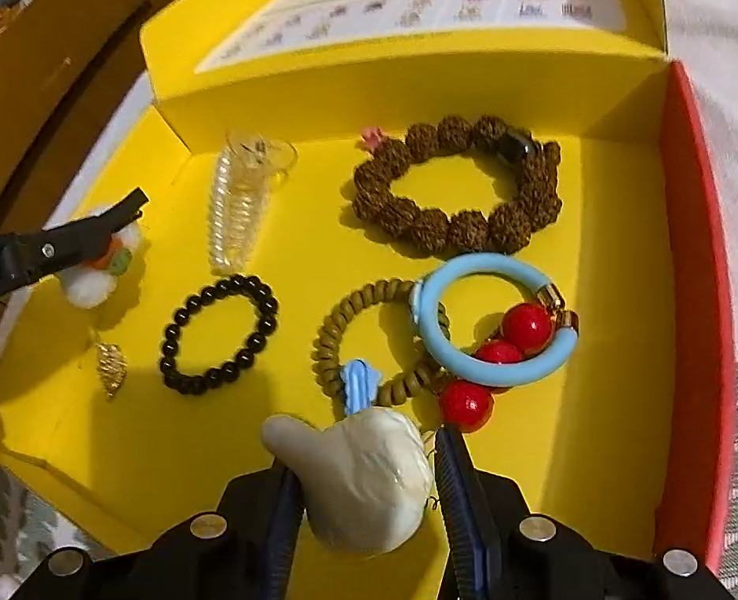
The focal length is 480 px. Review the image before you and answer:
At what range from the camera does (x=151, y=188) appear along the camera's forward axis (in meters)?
0.311

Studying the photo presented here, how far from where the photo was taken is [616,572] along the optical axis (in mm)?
66

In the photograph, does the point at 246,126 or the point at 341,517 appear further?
the point at 246,126

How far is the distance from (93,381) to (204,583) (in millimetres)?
235

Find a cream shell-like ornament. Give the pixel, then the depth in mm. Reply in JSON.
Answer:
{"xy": [363, 480], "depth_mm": 95}

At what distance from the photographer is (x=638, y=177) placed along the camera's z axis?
0.671 ft

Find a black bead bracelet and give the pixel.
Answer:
[218, 333]

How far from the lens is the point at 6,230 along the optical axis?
0.779m

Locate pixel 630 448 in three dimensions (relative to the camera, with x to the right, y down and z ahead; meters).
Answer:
(0.092, 0.051, 0.147)

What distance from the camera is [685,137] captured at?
159mm

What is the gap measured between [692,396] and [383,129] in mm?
214

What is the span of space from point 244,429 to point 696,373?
6.98 inches

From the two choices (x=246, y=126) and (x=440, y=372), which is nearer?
(x=440, y=372)

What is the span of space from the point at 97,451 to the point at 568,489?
0.231m

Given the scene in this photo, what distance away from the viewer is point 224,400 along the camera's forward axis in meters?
0.213

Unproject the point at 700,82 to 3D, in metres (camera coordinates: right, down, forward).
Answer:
(0.190, -0.127, 0.212)

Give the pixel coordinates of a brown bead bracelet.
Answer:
(457, 188)

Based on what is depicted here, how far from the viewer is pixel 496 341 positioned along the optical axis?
167 millimetres

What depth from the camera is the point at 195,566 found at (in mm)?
65

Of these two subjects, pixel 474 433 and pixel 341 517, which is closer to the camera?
pixel 341 517

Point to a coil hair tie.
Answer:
[370, 338]
